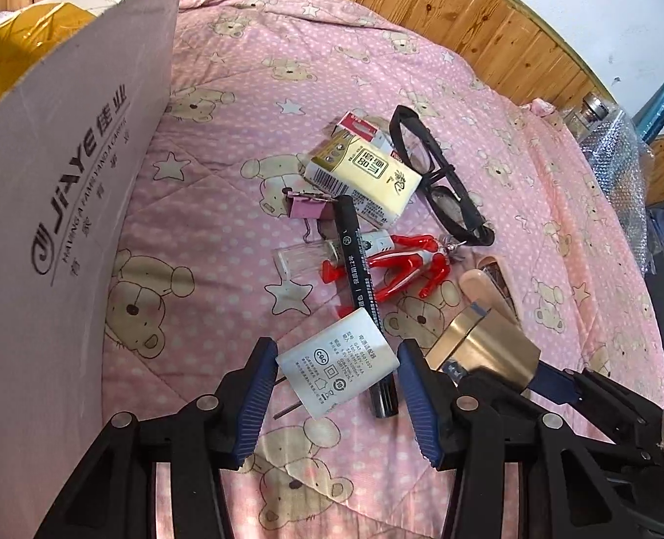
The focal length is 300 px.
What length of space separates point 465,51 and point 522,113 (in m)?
0.190

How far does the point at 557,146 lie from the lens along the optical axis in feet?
1.573

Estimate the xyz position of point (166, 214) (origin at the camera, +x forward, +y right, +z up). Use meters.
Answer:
(0.168, -0.105, 0.034)

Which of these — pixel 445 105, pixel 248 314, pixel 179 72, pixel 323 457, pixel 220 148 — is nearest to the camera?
pixel 323 457

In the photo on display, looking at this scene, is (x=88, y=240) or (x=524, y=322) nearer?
(x=88, y=240)

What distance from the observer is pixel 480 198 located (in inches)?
11.09

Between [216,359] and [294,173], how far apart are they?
14.3 cm

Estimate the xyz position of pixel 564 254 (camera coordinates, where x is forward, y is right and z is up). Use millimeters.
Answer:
(307, 303, 19)

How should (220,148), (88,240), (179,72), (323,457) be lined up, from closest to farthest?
1. (88,240)
2. (323,457)
3. (220,148)
4. (179,72)

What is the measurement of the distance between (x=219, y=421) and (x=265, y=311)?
93 millimetres

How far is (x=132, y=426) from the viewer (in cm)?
6.2

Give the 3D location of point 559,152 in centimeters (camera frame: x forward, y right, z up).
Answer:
(46.8, 48.2, 24.9)

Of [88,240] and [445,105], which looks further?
[445,105]

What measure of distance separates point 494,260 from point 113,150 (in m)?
0.269

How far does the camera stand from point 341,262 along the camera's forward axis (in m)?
0.185

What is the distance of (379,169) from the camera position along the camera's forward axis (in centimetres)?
20.9

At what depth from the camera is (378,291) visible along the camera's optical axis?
0.187 metres

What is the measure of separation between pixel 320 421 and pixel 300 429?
0.011 metres

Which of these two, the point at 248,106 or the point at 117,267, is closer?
the point at 117,267

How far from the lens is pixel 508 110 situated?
0.464 meters

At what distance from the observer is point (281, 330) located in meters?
0.161

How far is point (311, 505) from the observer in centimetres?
12.0

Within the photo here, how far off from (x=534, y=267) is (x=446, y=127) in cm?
20.3
